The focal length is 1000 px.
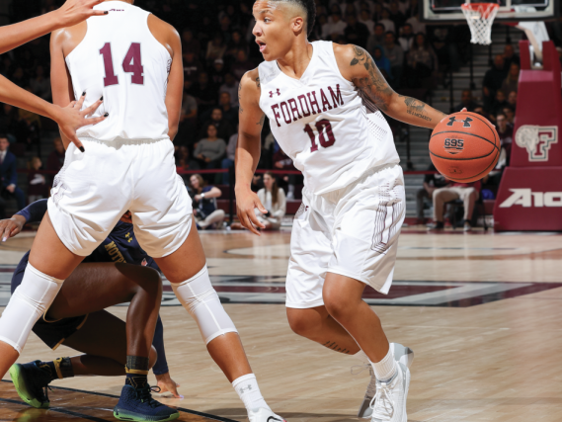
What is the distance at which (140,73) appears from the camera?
3849 millimetres

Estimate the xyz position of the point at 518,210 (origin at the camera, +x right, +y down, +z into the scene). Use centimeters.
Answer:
(378, -1, 1581)

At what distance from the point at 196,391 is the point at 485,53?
18.9 m

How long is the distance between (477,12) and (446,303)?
25.8 ft

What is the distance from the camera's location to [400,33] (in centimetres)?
2198

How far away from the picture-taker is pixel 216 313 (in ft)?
13.0

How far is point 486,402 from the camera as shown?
4482 mm

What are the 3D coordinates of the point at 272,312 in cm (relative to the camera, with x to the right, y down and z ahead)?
(-7, 77, 756)

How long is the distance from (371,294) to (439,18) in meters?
7.66

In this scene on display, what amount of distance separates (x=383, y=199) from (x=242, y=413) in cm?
114

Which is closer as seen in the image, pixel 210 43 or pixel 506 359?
pixel 506 359

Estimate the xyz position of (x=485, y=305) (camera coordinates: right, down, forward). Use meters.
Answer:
(1.58, 0.73, 7.71)

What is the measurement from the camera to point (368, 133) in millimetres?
4214

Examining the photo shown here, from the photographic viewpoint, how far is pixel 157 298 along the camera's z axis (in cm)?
436

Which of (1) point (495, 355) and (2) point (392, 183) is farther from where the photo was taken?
(1) point (495, 355)

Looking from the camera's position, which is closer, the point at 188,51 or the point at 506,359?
the point at 506,359

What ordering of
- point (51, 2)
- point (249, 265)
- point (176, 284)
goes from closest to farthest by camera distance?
point (176, 284) → point (249, 265) → point (51, 2)

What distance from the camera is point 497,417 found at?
13.8 feet

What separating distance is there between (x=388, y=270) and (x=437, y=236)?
11575 mm

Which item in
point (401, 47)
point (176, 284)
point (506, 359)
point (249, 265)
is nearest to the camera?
point (176, 284)

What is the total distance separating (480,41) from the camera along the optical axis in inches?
581

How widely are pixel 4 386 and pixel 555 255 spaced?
27.6ft

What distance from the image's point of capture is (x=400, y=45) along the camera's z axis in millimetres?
21249
